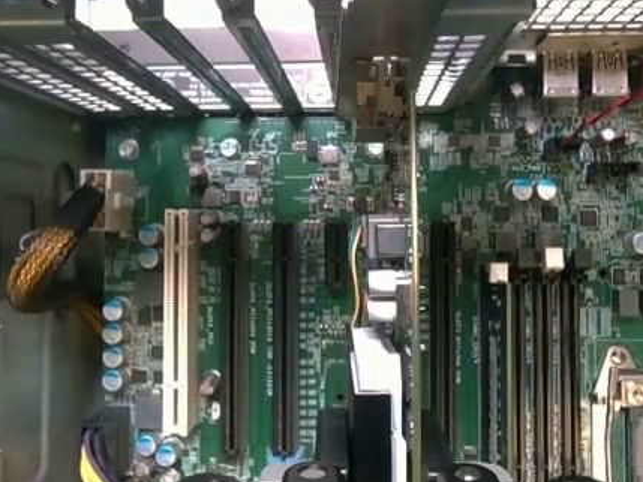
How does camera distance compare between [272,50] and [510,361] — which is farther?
[510,361]

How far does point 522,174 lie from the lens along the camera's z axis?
230 millimetres

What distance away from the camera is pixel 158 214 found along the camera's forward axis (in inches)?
9.46

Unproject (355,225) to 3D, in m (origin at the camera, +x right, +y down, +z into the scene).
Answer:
(0.014, -0.006, 0.234)

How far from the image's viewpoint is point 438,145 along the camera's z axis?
23.2 cm

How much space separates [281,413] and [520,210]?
0.405 ft

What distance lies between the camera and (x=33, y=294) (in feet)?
0.585

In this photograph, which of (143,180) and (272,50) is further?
(143,180)

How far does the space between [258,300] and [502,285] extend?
96mm

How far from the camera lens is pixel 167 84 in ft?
0.629

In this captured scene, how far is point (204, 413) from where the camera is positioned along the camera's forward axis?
23.9 cm

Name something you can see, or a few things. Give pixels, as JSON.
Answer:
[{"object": "gpu", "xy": [387, 253]}]

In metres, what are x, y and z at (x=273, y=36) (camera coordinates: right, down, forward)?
(-0.012, -0.052, 0.148)

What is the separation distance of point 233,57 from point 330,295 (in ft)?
0.348

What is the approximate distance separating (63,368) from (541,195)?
192 mm

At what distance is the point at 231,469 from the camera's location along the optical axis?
0.785 ft

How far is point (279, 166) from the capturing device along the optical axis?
237 mm

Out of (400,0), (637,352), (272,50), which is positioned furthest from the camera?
(637,352)
